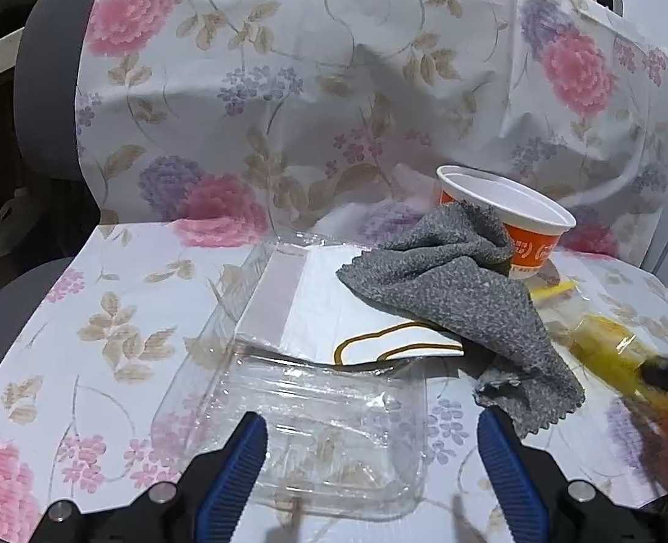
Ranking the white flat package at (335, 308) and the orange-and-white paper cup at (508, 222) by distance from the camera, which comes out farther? orange-and-white paper cup
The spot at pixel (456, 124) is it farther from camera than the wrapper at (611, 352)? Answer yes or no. yes
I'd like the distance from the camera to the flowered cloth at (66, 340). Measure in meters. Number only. 0.248
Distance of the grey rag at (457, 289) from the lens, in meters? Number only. 0.223
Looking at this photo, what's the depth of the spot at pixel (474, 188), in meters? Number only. 0.388
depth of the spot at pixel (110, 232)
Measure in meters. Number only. 0.386
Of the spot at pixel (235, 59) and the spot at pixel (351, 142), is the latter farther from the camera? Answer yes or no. yes
